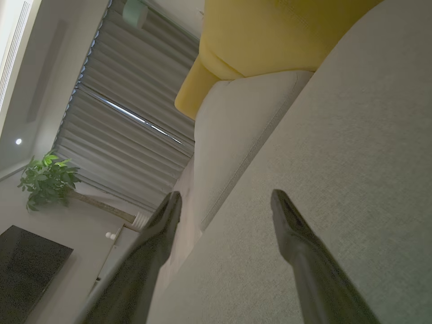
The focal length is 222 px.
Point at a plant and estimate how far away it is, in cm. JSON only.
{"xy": [47, 180], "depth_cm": 288.4}
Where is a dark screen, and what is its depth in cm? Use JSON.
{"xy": [3, 274], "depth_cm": 200.1}
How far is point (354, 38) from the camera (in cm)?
33.9
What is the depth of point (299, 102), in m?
0.389
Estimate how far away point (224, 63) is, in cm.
150.3
